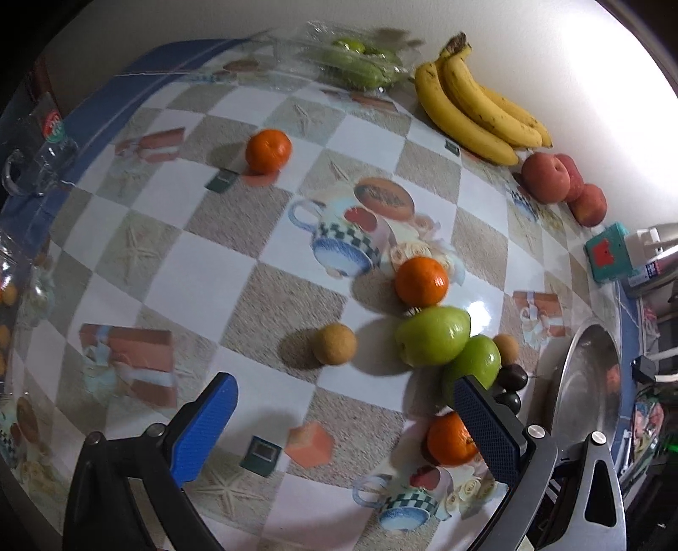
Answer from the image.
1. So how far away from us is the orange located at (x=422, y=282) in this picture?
Roughly 0.16 metres.
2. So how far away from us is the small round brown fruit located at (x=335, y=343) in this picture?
Roughly 0.14 metres.
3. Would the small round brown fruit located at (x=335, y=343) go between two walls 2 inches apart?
Yes
